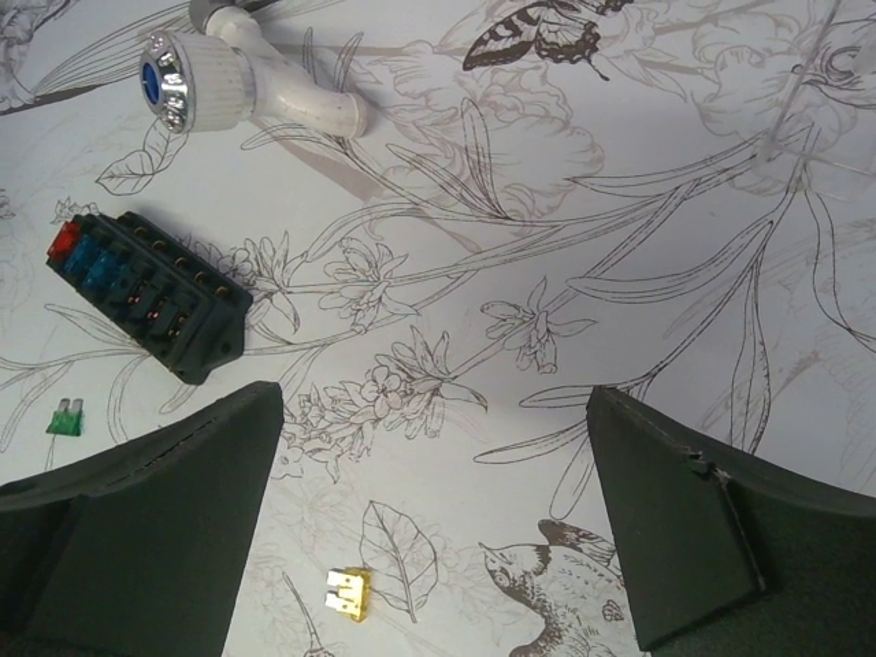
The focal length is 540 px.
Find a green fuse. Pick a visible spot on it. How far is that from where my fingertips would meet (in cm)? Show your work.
Where the fingertips would meet: at (421, 396), depth ≈ 14.9 cm
Green fuse: at (65, 416), depth ≈ 28.2 cm
Forward = object depth - fingertip depth = 28.2 - 14.9 = 13.3 cm
Right of the fingertips ≈ -19.5 cm
Down from the fingertips ≈ 2.7 cm
Straight-line distance = sqrt(forward^2 + right^2 + down^2) = sqrt(13.3^2 + (-19.5)^2 + 2.7^2) = 23.8 cm
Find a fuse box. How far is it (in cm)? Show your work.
Position in the image: (148, 293)
Edges: (72, 216), (239, 356)
Apparent size = sqrt((239 - 72)^2 + (356 - 216)^2) = 218 px
Physical size ≈ 10.7 cm
Depth = focal length * physical size / apparent size = 540 * 10.7 / 218 = 26.5 cm
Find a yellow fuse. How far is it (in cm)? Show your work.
Position in the image: (349, 593)
Edges: (346, 614), (349, 568)
Apparent size = sqrt((349 - 346)^2 + (614 - 568)^2) = 46 px
Physical size ≈ 1.9 cm
Depth = focal length * physical size / apparent size = 540 * 1.9 / 46 = 22.3 cm
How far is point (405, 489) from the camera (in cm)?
22.6
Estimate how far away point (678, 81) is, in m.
0.22
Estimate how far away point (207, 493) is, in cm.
10.2
